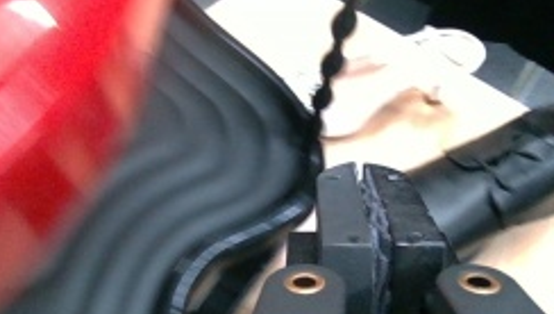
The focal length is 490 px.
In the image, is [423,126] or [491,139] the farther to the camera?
[423,126]

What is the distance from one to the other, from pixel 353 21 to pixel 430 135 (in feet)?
0.925

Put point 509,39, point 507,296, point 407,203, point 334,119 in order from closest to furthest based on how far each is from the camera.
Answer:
point 507,296, point 407,203, point 334,119, point 509,39

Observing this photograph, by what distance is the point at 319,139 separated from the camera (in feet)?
1.090

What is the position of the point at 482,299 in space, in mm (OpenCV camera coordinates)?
(29, 20, 66)

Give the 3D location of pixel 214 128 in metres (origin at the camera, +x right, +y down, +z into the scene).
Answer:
(-0.040, -0.018, 0.330)

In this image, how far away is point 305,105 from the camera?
344 millimetres

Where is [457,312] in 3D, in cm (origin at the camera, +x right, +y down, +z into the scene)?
(2.5, 2.1, 6.4)

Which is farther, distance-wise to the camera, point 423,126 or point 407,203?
point 423,126

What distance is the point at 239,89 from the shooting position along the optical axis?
0.338 meters

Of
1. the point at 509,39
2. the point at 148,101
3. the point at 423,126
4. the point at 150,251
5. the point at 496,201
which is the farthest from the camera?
the point at 509,39

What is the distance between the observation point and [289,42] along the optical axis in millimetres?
572

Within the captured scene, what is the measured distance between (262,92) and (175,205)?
0.320 ft

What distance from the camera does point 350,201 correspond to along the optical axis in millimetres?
98

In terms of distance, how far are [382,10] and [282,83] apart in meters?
1.390

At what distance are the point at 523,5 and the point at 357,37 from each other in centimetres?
101.8

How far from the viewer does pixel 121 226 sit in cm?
28.1

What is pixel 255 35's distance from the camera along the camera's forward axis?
0.571 meters

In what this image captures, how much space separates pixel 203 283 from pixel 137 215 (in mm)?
56

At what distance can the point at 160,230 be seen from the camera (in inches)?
11.39

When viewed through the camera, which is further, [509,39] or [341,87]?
[509,39]

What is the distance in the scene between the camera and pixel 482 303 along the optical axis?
65 millimetres

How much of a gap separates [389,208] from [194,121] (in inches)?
9.71
